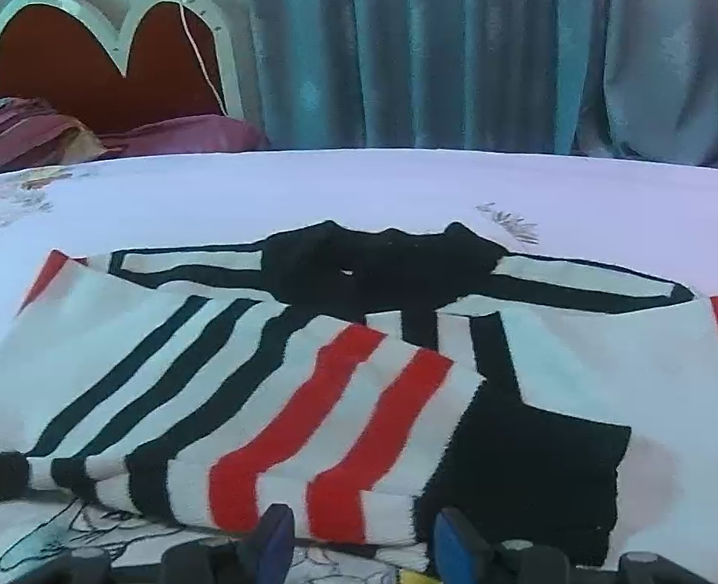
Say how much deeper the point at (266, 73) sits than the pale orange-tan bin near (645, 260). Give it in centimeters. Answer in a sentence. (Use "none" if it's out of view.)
none
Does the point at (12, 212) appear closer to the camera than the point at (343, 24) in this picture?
Yes
